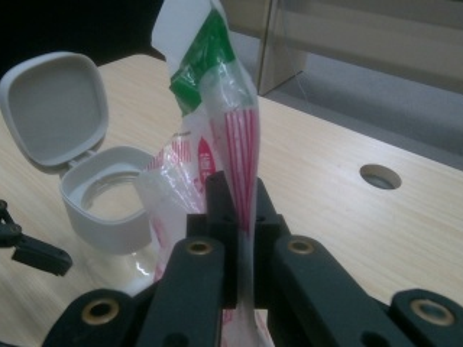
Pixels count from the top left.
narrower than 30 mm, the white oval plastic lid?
No
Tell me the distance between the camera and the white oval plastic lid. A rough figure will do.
The white oval plastic lid sits about 220 mm away.
